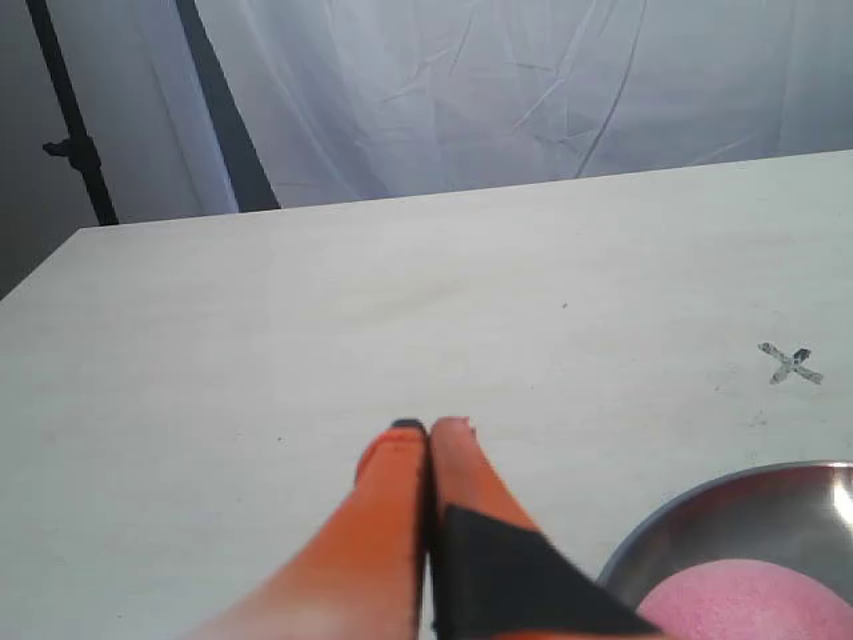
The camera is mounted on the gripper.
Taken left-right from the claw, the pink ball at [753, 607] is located 113 millimetres right.
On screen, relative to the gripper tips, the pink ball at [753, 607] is lower.
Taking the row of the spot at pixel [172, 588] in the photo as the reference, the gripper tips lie above it.
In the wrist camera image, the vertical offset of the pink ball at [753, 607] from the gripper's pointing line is 113 millimetres down.
